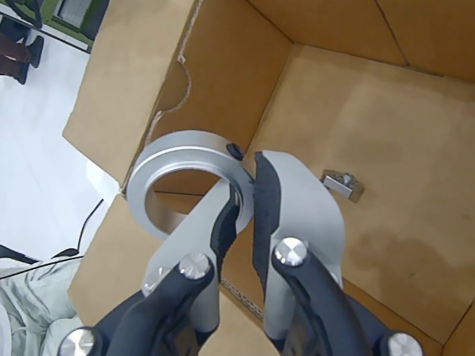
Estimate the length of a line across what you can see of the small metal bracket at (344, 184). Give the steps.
Physical span ~ 4.5 cm
Edge pixels: (323, 173), (362, 193)
Apparent span = sqrt((362 - 323)**2 + (193 - 173)**2) = 44 px
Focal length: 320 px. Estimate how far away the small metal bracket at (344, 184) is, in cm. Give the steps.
Depth = focal length * physical span / apparent span = 320 * 4.5 / 44 = 32.7 cm
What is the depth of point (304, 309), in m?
0.078
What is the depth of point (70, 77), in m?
2.067
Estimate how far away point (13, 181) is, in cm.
233.3
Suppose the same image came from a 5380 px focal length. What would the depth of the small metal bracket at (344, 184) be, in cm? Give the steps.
Depth = focal length * physical span / apparent span = 5380 * 4.5 / 44 = 550.2 cm
